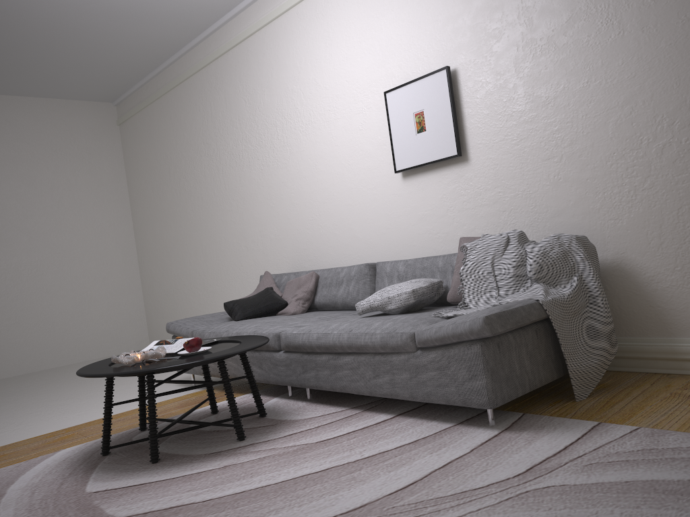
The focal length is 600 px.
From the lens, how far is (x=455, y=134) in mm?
3765

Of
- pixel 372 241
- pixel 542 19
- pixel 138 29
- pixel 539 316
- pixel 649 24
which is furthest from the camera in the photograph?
pixel 138 29

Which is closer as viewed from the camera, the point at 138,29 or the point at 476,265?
the point at 476,265

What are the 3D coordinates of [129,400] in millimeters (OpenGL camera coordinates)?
(-1191, -705, -2966)

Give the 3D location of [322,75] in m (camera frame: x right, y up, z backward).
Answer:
(-0.37, 1.46, -4.74)

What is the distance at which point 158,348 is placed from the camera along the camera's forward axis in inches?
120

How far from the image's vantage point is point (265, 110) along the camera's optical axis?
17.6ft

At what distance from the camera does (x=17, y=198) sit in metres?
6.90

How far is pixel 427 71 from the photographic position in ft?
13.0

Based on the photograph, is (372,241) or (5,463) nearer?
(5,463)

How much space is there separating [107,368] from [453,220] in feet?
7.38

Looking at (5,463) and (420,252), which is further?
(420,252)

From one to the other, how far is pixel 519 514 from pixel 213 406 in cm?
218

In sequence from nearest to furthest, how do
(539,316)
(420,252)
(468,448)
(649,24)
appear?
(468,448), (539,316), (649,24), (420,252)

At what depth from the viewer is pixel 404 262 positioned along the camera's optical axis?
3891 millimetres

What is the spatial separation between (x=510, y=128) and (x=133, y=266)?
227 inches

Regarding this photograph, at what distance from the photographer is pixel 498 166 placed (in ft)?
12.0

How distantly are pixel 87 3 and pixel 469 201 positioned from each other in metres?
3.66

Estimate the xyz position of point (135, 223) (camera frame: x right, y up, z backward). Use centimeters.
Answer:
(-301, 46, -770)

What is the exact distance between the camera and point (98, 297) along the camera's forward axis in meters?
7.40

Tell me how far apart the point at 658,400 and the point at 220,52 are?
4900 millimetres

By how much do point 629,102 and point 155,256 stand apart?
232 inches

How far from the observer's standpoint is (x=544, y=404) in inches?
110
